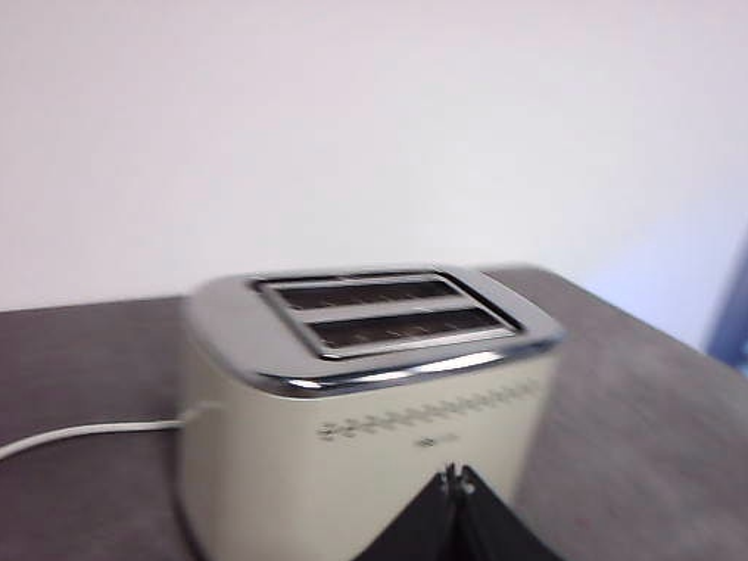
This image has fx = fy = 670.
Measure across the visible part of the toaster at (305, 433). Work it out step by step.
True size: about 24.7 cm
Endpoints: (181, 439), (535, 424)
Size in the image = sqrt((535 - 181)^2 + (439 - 424)^2) = 354 px
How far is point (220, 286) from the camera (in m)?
0.436
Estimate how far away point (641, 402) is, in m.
0.810
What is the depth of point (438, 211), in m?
1.009
